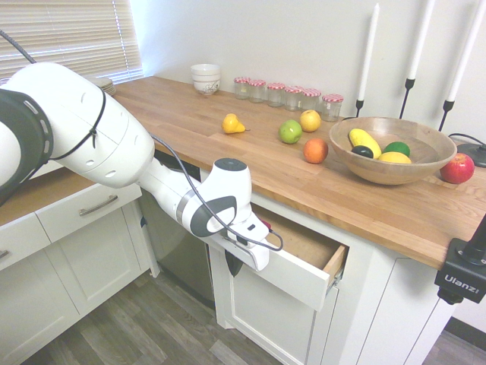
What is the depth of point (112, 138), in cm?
34.8
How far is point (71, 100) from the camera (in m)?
0.309
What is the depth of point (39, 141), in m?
0.269
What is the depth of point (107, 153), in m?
0.351
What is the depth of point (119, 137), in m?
0.355
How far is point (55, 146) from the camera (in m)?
0.315
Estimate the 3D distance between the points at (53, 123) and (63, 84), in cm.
4.2
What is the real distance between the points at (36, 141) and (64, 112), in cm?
5.8
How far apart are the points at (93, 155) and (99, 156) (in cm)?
0.7
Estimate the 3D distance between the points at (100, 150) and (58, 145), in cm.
4.3
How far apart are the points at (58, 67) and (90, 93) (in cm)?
3.9
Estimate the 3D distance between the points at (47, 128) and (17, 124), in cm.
3.7
